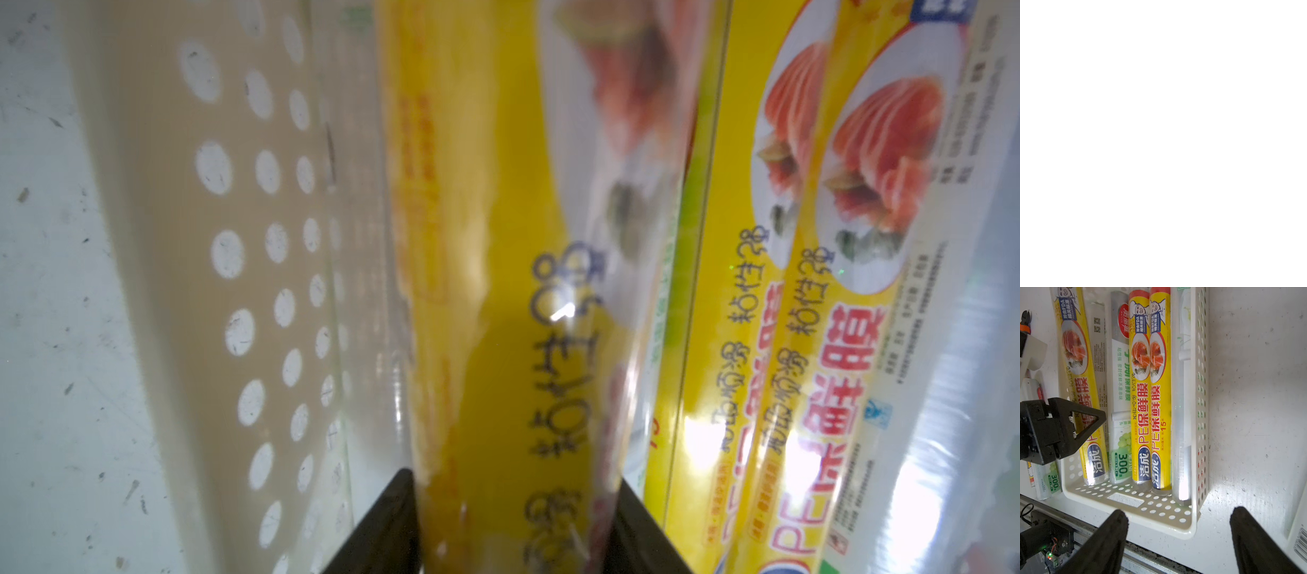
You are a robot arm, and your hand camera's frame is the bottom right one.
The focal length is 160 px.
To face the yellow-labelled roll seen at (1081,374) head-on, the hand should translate 0.14 metres to the left and 0.05 metres up.
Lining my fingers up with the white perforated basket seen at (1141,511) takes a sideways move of 0.05 metres to the left.
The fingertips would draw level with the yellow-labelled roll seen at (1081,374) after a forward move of 0.19 metres.
